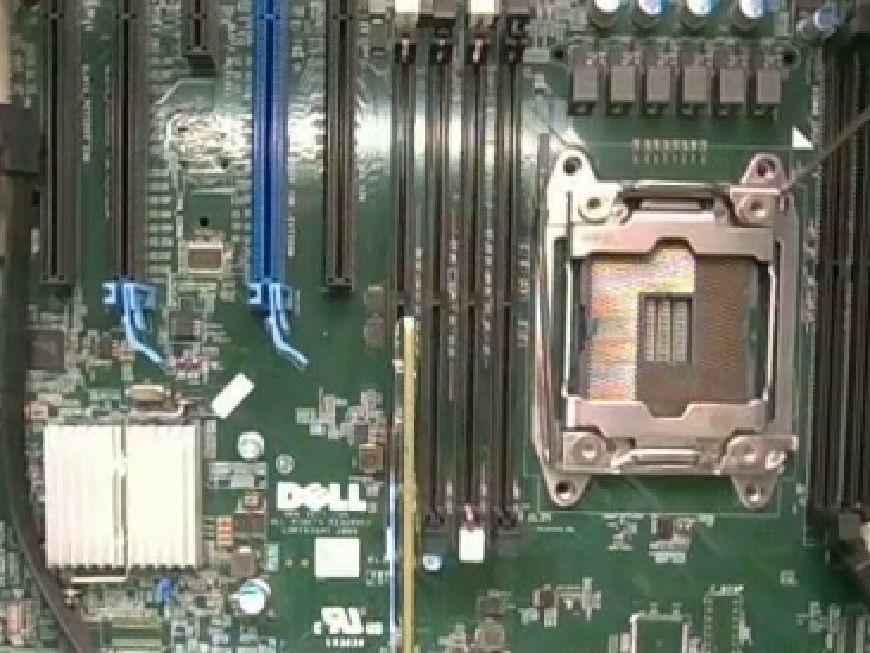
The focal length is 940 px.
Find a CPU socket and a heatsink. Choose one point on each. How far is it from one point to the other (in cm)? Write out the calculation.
CPU socket: pixel (669, 279), depth ~ 27.2 cm
Heatsink: pixel (124, 483), depth ~ 27.5 cm
Gap across the image ~ 17.0 cm
Depth gap = 27.5 - 27.2 = 0.3 cm
Distance = sqrt(gap across the image**2 + depth gap**2) = sqrt(17.0**2 + 0.3**2) = 17.0 cm
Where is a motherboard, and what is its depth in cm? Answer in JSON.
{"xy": [488, 338], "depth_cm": 27.4}
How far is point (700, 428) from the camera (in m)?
0.273
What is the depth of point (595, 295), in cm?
27.3
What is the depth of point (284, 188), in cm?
27.3
